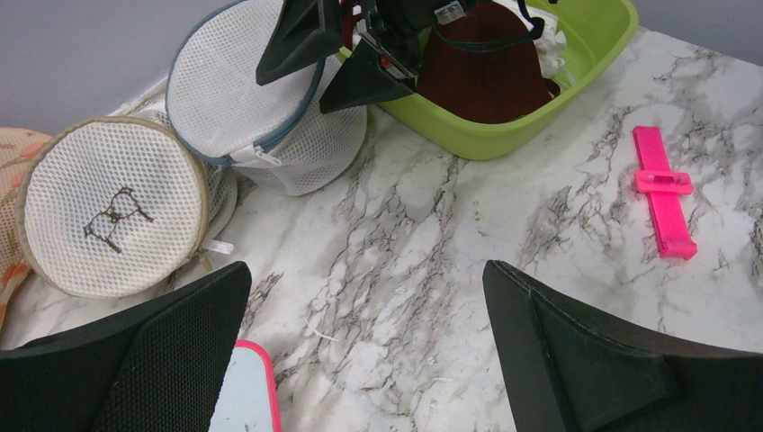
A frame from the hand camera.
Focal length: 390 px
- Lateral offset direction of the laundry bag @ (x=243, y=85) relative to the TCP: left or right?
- Left
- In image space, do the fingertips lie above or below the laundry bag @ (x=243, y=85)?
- Below
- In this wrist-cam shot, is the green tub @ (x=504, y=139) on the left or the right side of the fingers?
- Right
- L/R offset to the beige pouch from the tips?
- Left: 22.8 centimeters
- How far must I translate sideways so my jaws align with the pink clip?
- Right: 28.7 centimeters
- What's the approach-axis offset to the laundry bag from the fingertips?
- Approx. 23.9 centimeters
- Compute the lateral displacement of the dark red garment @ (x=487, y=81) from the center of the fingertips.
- Right: 12.1 centimeters
